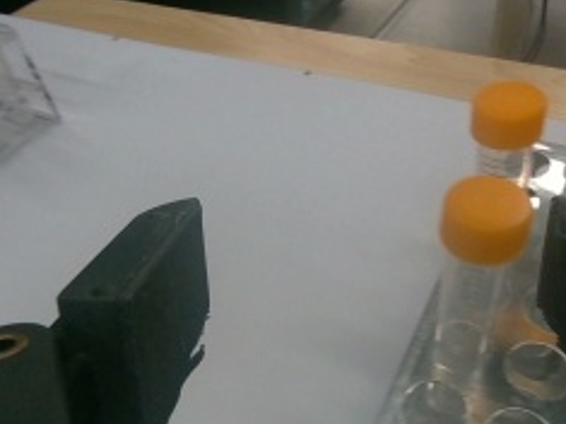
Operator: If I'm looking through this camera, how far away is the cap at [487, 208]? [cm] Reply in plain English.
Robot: Seen from the camera, the cap at [487, 208] lies at a depth of 12.0cm.
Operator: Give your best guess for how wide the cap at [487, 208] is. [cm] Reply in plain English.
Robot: The width of the cap at [487, 208] is 2.0cm.
